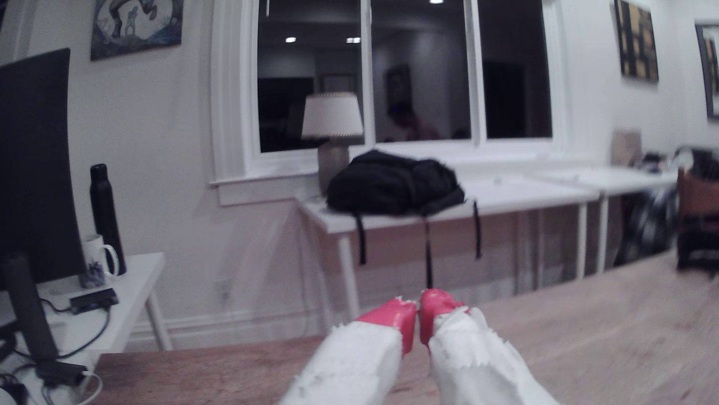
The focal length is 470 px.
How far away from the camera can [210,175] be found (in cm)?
158.1

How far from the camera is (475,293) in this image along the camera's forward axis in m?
1.95

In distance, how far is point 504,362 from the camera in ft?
0.26

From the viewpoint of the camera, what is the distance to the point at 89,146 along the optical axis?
1400 millimetres

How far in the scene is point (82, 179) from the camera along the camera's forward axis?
4.638ft

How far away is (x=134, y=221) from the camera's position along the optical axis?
4.986 ft
